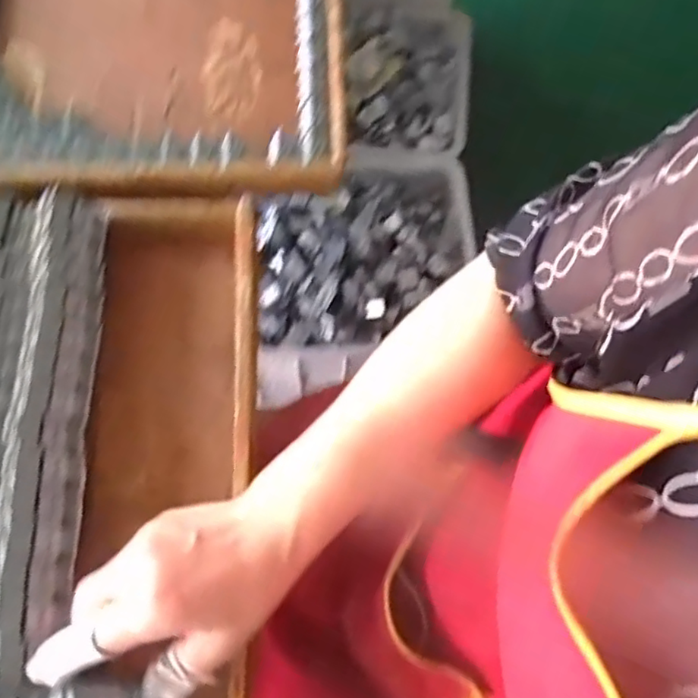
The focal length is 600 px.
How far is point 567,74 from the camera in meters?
2.12

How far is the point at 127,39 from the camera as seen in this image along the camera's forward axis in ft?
1.86

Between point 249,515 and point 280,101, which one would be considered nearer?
point 249,515

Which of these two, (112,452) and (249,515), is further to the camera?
(112,452)

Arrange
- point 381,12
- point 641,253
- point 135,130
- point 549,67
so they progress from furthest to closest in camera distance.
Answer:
point 549,67 → point 381,12 → point 135,130 → point 641,253

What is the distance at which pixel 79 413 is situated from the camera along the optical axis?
0.42 metres

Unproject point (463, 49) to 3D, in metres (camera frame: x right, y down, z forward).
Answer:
(0.215, -0.574, 1.192)

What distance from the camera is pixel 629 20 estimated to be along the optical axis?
1.98 m

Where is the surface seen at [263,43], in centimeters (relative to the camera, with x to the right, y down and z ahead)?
(-8.2, -28.5, 56.9)

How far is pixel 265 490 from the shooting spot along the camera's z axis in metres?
0.34

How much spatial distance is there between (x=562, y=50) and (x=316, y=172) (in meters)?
1.92

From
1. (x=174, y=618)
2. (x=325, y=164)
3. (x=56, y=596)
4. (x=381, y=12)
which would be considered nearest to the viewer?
(x=174, y=618)

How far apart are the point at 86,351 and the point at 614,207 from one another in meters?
0.36

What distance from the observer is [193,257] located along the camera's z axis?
19.68 inches

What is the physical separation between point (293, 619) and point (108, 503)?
0.23 metres

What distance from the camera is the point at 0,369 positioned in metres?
0.41

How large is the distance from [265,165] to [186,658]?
14.46 inches

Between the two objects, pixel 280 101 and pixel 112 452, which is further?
pixel 280 101

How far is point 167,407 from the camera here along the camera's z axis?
466mm

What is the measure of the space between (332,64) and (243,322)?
259 mm

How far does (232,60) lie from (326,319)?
0.48 m

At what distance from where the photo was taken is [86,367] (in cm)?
43.5

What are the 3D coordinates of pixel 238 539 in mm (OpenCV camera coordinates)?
(-61, 103, 318)
